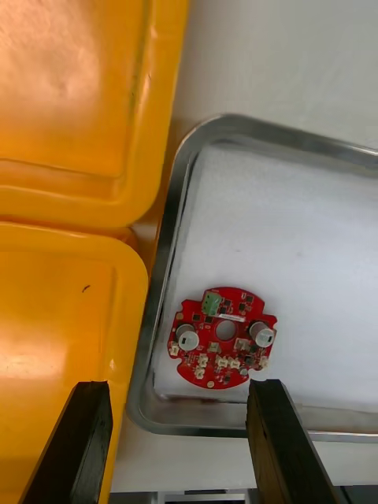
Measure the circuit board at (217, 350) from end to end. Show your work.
Real size ≈ 9.0 cm
Opposite edges: (206, 387), (236, 288)
Apparent size = √((236 − 206)² + (387 − 288)²) = 103 px
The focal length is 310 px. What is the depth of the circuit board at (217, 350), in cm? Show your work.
Depth = focal length × real size / apparent size = 310 × 9.0 / 103 = 27.1 cm
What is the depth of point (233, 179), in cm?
22.9
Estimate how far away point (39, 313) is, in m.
0.240
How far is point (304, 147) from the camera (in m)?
0.201
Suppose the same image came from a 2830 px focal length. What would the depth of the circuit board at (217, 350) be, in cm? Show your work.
Depth = focal length × real size / apparent size = 2830 × 9.0 / 103 = 247.3 cm
